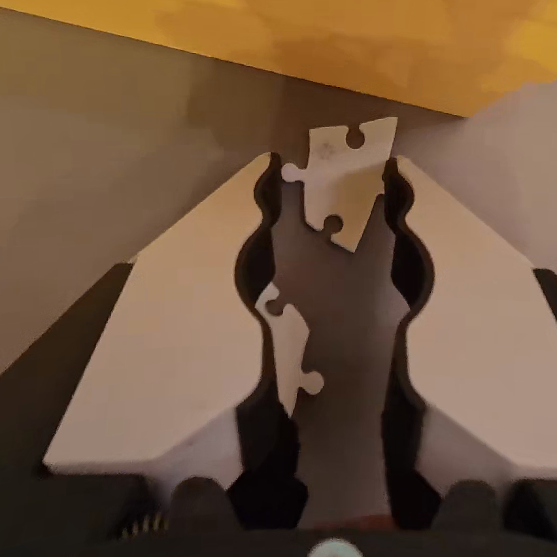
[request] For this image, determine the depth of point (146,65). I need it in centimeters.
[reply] Looks like 15.6 centimeters.
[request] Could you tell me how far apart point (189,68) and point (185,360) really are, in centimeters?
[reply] I get 10.7 centimeters.
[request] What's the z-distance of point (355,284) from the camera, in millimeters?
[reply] 152 millimeters or so.
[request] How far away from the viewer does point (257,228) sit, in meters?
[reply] Estimated at 0.103 meters.
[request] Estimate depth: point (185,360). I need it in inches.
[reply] I'd estimate 3.1 inches.
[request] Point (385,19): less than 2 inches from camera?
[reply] No.
